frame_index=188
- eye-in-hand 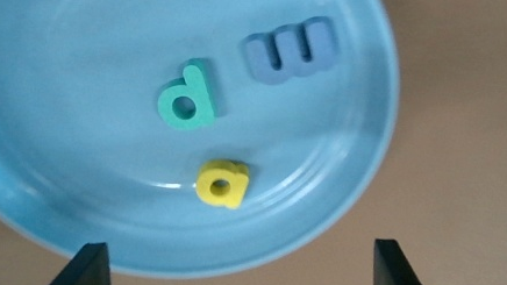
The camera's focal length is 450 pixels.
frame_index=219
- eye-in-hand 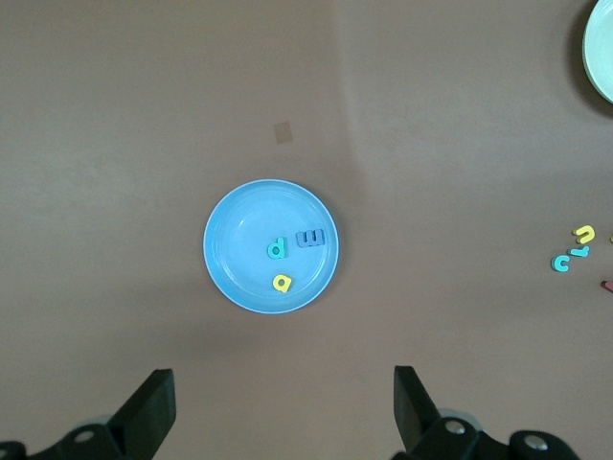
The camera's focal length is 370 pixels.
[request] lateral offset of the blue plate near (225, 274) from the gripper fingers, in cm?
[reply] About 11.6 cm left.
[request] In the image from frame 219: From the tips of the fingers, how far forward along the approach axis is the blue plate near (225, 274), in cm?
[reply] I'd say 39.1 cm.
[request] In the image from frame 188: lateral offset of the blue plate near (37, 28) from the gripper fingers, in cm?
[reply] Something like 9.0 cm left.
